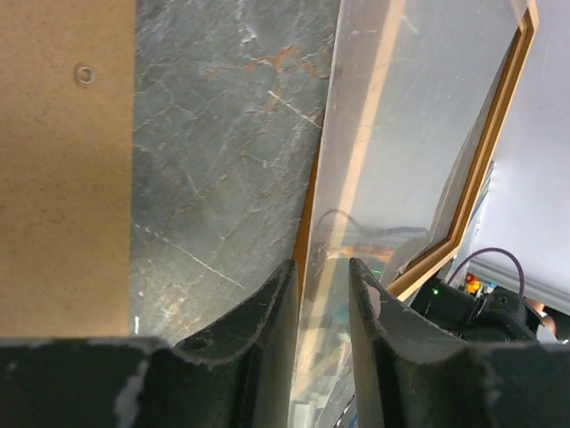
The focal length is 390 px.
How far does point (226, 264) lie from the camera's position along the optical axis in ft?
0.575

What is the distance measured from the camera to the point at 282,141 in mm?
175

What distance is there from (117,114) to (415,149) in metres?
0.263

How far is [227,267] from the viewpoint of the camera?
0.581 ft

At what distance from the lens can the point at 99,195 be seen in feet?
0.369

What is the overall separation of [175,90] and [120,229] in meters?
0.046

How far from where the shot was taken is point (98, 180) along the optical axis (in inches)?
4.35

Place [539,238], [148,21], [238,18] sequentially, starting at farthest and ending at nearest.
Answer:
[539,238]
[238,18]
[148,21]

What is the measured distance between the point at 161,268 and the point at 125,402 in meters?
0.119

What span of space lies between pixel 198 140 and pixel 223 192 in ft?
0.087

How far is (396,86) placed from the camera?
245 millimetres

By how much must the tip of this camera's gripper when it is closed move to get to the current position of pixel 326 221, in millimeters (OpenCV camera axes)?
(11, -14, 84)

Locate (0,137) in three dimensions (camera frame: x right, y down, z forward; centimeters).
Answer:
(-6.2, -1.7, 9.1)

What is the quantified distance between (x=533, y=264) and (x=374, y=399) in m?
0.878

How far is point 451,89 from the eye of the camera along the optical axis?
33.7cm

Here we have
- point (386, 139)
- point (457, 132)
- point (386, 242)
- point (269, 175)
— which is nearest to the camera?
point (269, 175)

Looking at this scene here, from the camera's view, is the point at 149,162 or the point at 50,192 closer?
the point at 50,192

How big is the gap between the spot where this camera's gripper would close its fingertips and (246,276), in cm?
5.4

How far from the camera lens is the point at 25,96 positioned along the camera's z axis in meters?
0.091

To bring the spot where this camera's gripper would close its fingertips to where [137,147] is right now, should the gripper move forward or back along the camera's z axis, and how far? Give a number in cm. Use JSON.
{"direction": "back", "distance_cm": 2.7}

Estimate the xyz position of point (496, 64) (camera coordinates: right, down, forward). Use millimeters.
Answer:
(256, -181, 438)

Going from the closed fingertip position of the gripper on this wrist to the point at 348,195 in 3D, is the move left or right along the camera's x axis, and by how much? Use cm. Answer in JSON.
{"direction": "right", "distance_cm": 2.7}

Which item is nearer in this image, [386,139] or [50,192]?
[50,192]

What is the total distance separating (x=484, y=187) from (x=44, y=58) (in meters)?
0.723

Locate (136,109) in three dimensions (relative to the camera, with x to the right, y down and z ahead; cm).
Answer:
(-4.3, -3.0, 11.7)

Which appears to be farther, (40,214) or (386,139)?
(386,139)

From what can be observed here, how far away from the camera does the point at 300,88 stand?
17.1 cm
